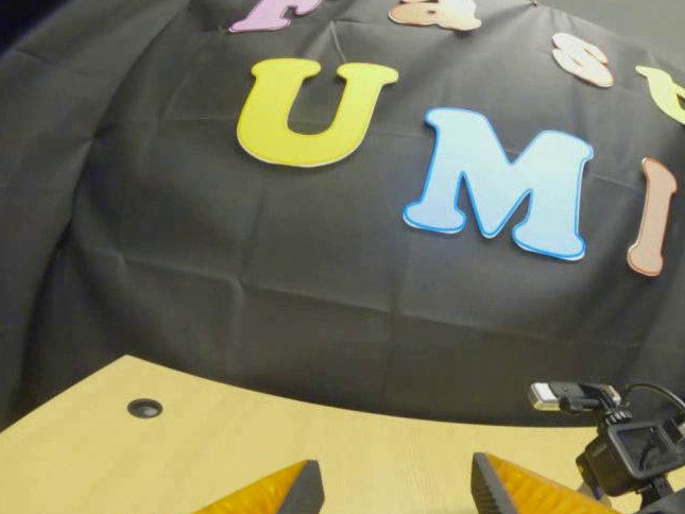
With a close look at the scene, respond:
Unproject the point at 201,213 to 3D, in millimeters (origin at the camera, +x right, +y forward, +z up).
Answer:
(-356, 802, 132)

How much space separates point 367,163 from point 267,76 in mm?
408

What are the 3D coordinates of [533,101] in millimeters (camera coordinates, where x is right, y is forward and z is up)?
(450, 682, 477)

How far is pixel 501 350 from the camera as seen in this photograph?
688 mm

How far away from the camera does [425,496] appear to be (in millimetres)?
364

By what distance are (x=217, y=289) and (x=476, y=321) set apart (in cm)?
62.2

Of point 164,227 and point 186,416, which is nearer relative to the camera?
point 186,416

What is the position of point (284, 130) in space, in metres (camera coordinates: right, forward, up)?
(-0.148, 0.763, 0.349)

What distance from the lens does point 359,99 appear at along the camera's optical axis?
0.728 metres

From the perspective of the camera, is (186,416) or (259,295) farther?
(259,295)

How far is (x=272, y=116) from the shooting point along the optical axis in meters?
0.768

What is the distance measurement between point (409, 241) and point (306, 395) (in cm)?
48.7

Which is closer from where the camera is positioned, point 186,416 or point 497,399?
point 186,416

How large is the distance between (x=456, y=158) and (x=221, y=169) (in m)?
0.554

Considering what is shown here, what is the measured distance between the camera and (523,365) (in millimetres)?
676

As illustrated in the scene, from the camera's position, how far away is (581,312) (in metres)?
0.648

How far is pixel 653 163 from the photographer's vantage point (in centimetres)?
61.5

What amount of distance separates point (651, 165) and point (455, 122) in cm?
58.1

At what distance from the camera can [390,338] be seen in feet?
2.418

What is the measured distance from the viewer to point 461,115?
707 millimetres

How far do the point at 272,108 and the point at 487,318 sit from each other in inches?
30.31
